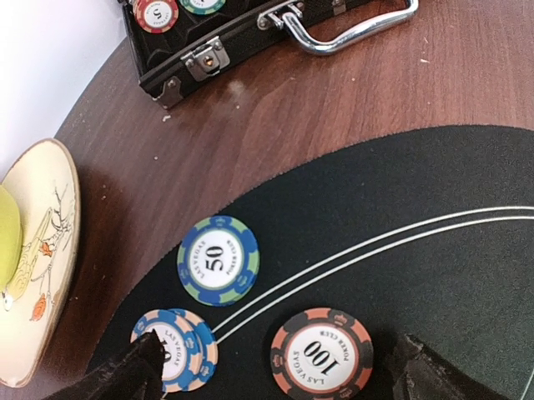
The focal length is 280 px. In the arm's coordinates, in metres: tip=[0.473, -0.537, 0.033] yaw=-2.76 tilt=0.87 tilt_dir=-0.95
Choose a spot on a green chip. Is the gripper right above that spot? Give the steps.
Green chip: pixel (206, 10)
Where the gripper would land: (284, 351)
Error right in the image ~ -0.060 m
Error up in the image ~ 0.247 m
Image right, in the arm's axes = (cos(yaw), sin(yaw)) = (cos(-2.76), sin(-2.76)) = (-0.928, -0.372)
Image up, in the arm's axes = (-sin(yaw), cos(yaw)) = (0.372, -0.928)
Move = error right * image right + error up * image up = -0.060 * (-0.928, -0.372) + 0.247 * (0.372, -0.928) = (0.148, -0.207) m
Target = tip + move = (0.473, -0.537) + (0.148, -0.207) = (0.621, -0.744) m
Length of the move = sqrt(0.148**2 + (-0.207)**2) = 0.254 m
Lined up (within 0.02 m)? 0.254 >= 0.02, so no
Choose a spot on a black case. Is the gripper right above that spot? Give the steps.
Black case: pixel (227, 35)
Where the gripper would land: (284, 351)
Error right in the image ~ -0.026 m
Error up in the image ~ 0.171 m
Image right, in the arm's axes = (cos(yaw), sin(yaw)) = (cos(-2.76), sin(-2.76)) = (-0.928, -0.372)
Image up, in the arm's axes = (-sin(yaw), cos(yaw)) = (0.372, -0.928)
Move = error right * image right + error up * image up = -0.026 * (-0.928, -0.372) + 0.171 * (0.372, -0.928) = (0.088, -0.149) m
Target = tip + move = (0.473, -0.537) + (0.088, -0.149) = (0.561, -0.686) m
Length of the move = sqrt(0.088**2 + (-0.149)**2) = 0.173 m
Lined up (within 0.02 m)? 0.173 >= 0.02, so no
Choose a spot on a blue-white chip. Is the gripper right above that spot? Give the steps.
Blue-white chip: pixel (218, 253)
Where the gripper would land: (284, 351)
Error right in the image ~ -0.029 m
Error up in the image ~ 0.041 m
Image right, in the arm's axes = (cos(yaw), sin(yaw)) = (cos(-2.76), sin(-2.76)) = (-0.928, -0.372)
Image up, in the arm's axes = (-sin(yaw), cos(yaw)) = (0.372, -0.928)
Move = error right * image right + error up * image up = -0.029 * (-0.928, -0.372) + 0.041 * (0.372, -0.928) = (0.042, -0.027) m
Target = tip + move = (0.473, -0.537) + (0.042, -0.027) = (0.515, -0.564) m
Length of the move = sqrt(0.042**2 + (-0.027)**2) = 0.050 m
Lined up (within 0.02 m)? 0.050 >= 0.02, so no
